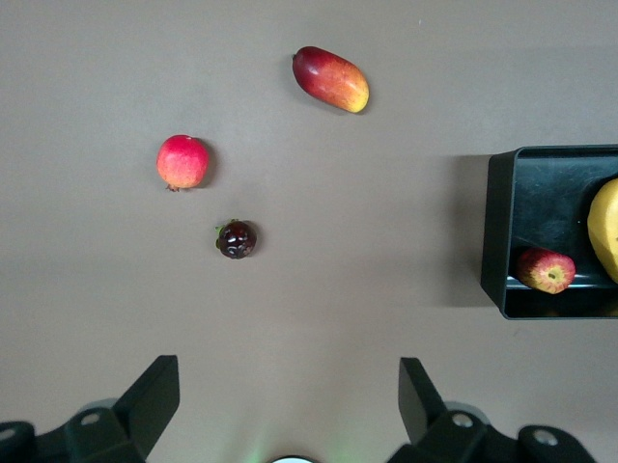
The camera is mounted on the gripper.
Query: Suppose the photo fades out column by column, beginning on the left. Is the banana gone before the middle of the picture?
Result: no
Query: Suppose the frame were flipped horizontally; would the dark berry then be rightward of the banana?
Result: yes
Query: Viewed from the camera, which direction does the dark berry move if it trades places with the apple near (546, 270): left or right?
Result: right
